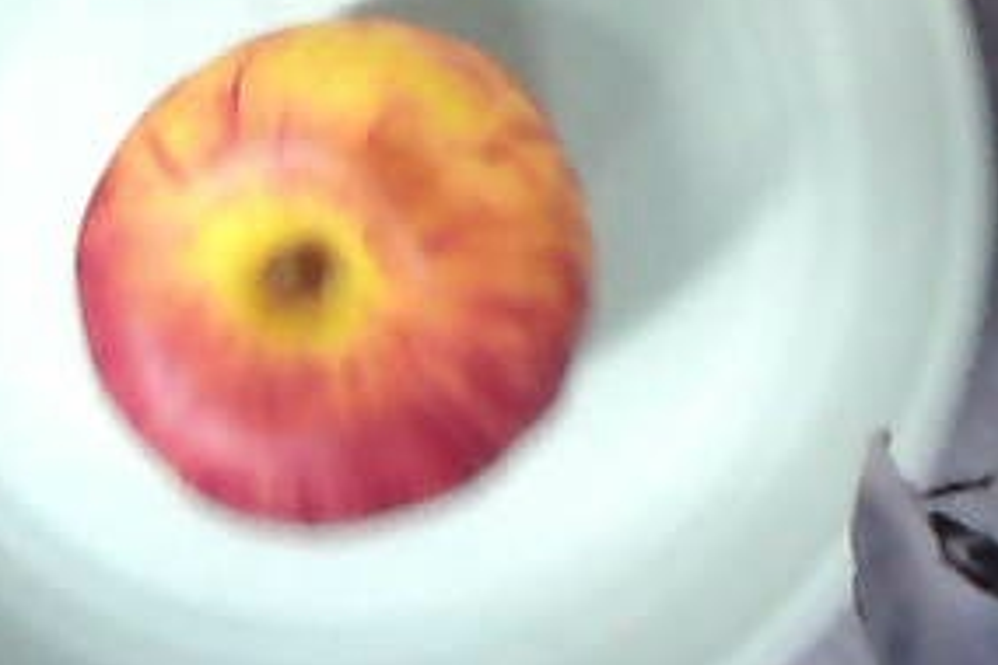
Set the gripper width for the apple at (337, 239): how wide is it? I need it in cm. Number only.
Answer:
6.7
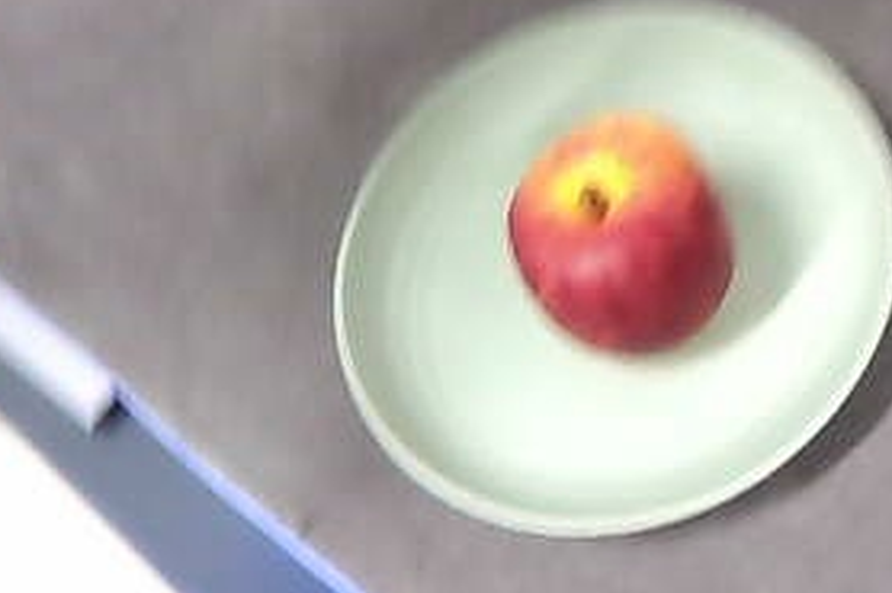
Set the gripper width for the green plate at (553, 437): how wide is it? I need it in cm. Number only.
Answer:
20.6
